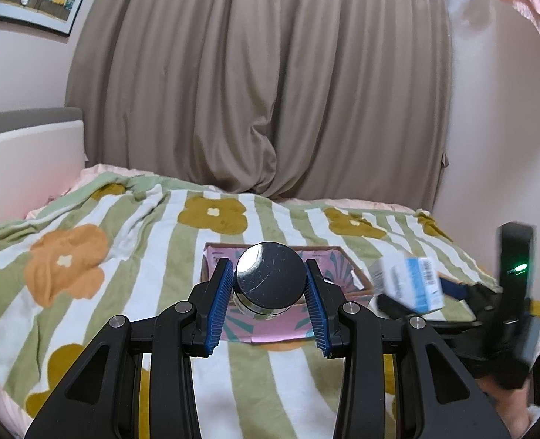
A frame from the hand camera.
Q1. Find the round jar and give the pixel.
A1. (x=270, y=276)

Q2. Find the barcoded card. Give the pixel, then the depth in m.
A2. No barcoded card in this image

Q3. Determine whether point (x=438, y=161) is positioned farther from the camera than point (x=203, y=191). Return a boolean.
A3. True

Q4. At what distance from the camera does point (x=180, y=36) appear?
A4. 0.745 metres

